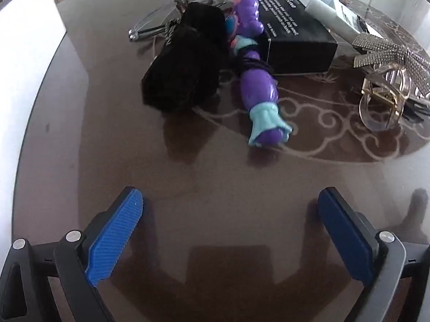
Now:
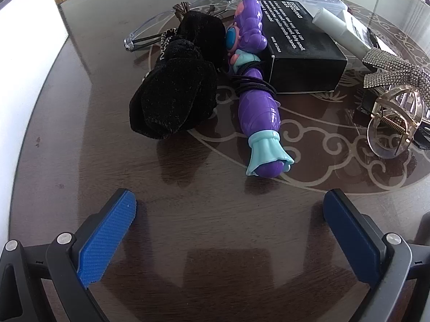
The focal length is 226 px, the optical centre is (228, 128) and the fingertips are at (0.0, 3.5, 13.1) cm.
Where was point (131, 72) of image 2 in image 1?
[134, 62]
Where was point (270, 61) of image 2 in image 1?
[267, 44]
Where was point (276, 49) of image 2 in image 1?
[272, 33]
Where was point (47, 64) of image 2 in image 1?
[47, 59]
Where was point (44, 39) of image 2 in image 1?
[43, 35]
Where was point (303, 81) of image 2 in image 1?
[298, 63]
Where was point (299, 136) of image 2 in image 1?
[296, 112]
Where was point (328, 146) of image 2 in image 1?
[323, 121]
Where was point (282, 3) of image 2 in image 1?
out of view
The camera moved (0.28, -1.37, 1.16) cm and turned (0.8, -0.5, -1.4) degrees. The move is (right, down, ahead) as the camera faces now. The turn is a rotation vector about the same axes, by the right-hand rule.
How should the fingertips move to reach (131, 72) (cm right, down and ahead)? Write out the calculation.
Match in image 1: (134, 62)
Lens distortion: too large to triangulate
Estimated depth ≈ 19.0 cm
Right of the camera ≈ -9.0 cm
Down from the camera ≈ -5.2 cm
From the fingertips = (right, down, depth) − fingertips = (-9.0, -5.2, 19.0) − (0.0, 3.5, 13.1) = (-9.0, -8.7, 5.9) cm
Between the fingers? no
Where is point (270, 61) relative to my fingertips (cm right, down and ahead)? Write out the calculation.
Match in image 1: (267, 44)
Lens distortion: too large to triangulate
Estimated depth ≈ 13.7 cm
Right of the camera ≈ 2.7 cm
Down from the camera ≈ -4.2 cm
From the fingertips = (right, down, depth) − fingertips = (2.7, -4.2, 13.7) − (0.0, 3.5, 13.1) = (2.7, -7.7, 0.6) cm
Between the fingers? no
